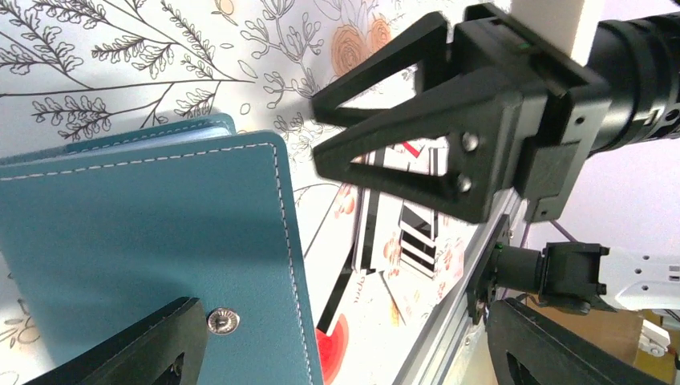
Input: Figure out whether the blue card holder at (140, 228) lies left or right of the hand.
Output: Easy: left.
